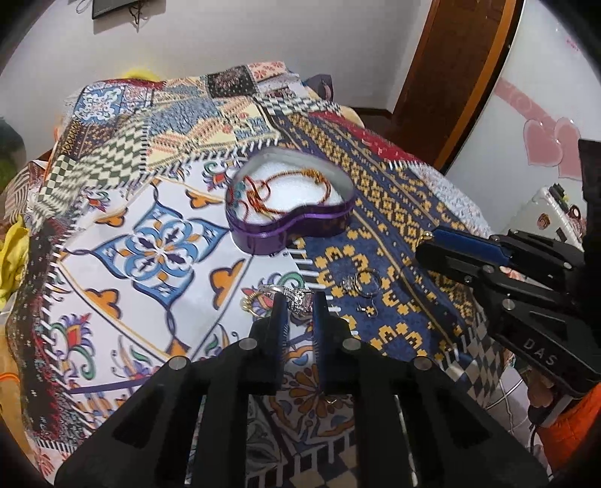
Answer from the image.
Seen from the camera, of the surface at (461, 226) and the surface at (433, 288) the further one is the surface at (461, 226).
Comparing the surface at (447, 171) with the surface at (271, 236), the nearer to the camera is the surface at (271, 236).
Seen from the camera, the surface at (396, 105) lies at a depth of 69 in.
The distance from the camera to the surface at (327, 323) is 4 in.
Measured point to point, the surface at (271, 236) and the surface at (456, 73) are 77 in apart.
The surface at (456, 73) appears at a camera distance of 43 in.
From the surface at (433, 288) to the surface at (396, 105) it is 87 in.
The Euclidean distance from the surface at (447, 171) to the surface at (461, 226) measures 43 in.
